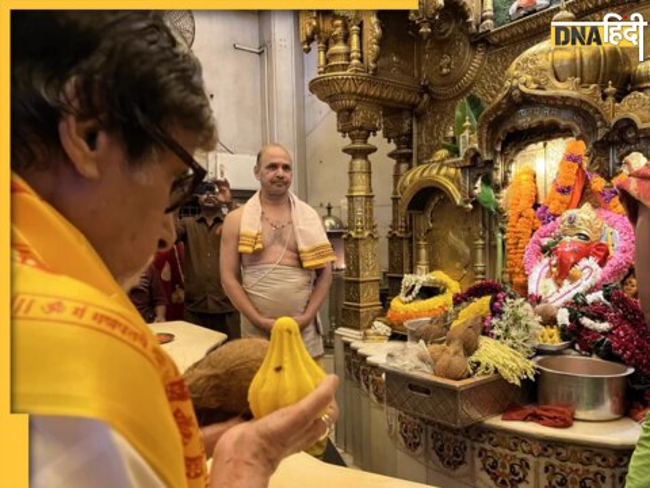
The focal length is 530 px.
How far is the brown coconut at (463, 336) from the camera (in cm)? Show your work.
Endpoints: (468, 318), (468, 357)
True size ≈ 16.2 cm
Size in pixels = 357 − 318 = 39 px
Depth = focal length × true size / size in pixels = 530 × 16.2 / 39 = 220.2 cm
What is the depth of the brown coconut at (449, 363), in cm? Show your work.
Endpoints: (432, 366), (469, 366)
True size ≈ 14.7 cm
Size in pixels = 469 − 432 = 37 px
Depth = focal length × true size / size in pixels = 530 × 14.7 / 37 = 210.6 cm
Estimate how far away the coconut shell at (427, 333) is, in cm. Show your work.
Endpoints: (413, 331), (445, 339)
True size ≈ 16.0 cm
Size in pixels = √((445 − 413)² + (339 − 331)²) = 33 px
Depth = focal length × true size / size in pixels = 530 × 16.0 / 33 = 257.0 cm
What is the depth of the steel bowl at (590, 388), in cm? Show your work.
Endpoints: (535, 360), (633, 371)
True size ≈ 39.5 cm
Size in pixels = √((633 − 535)² + (371 − 360)²) = 99 px
Depth = focal length × true size / size in pixels = 530 × 39.5 / 99 = 211.5 cm
